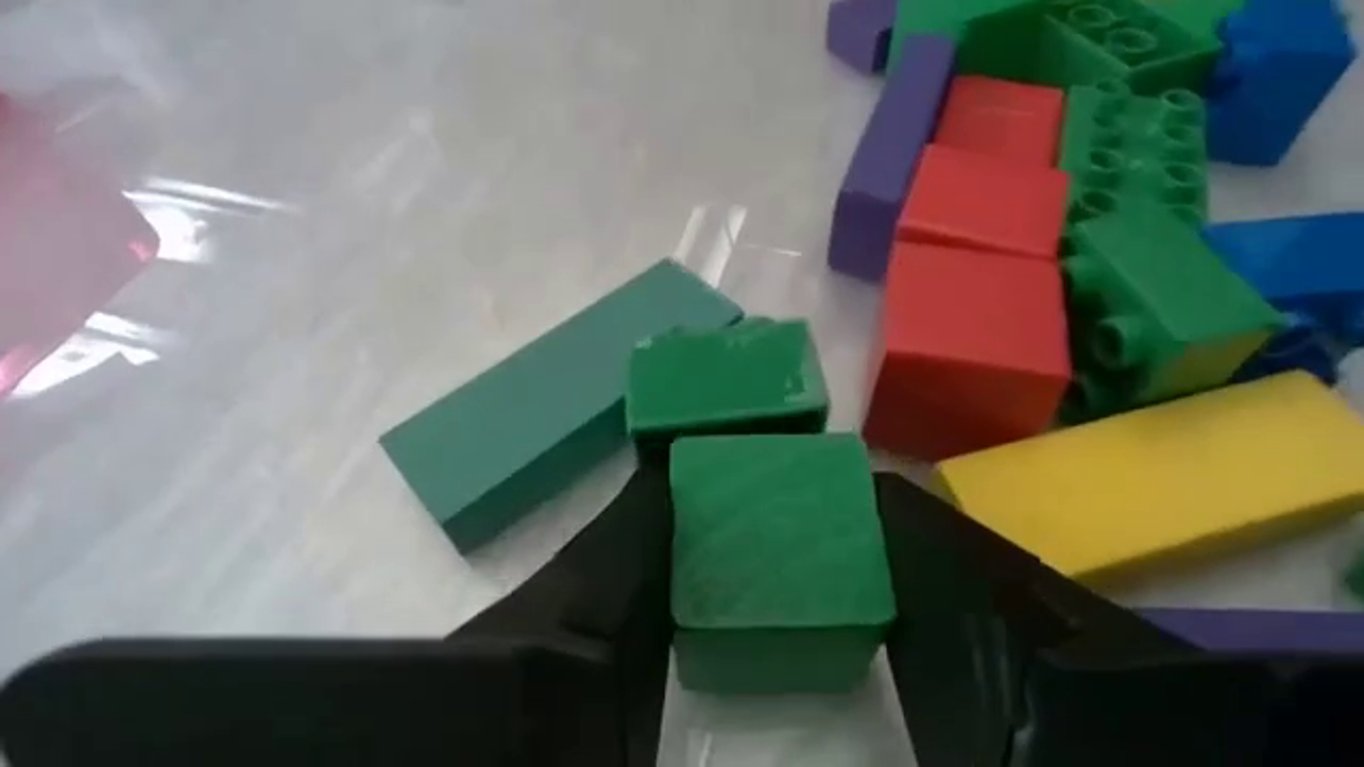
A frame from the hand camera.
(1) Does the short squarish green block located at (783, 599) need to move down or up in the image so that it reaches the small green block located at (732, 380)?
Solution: up
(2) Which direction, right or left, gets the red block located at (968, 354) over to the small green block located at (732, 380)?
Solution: left
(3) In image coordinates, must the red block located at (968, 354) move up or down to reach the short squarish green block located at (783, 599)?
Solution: down
